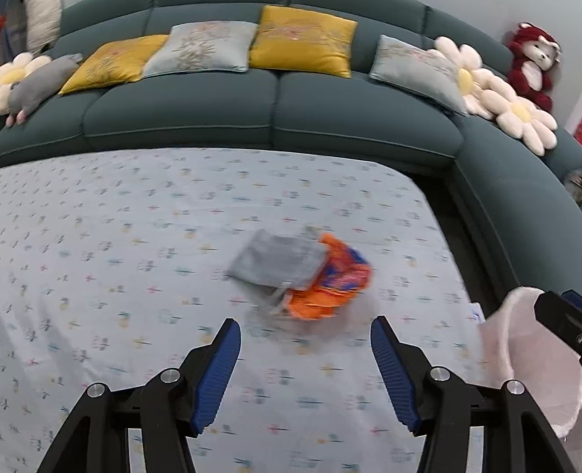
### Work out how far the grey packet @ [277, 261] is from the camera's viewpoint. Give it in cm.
approximately 29.2 centimeters

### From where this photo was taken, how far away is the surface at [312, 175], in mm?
approximately 435 millimeters

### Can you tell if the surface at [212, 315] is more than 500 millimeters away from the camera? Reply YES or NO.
NO

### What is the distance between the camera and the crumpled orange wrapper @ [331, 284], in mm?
approximately 253 millimeters

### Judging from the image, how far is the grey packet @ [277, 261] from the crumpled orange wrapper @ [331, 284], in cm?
approximately 6.7 centimeters

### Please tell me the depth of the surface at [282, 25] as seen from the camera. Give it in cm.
approximately 88.8 centimeters

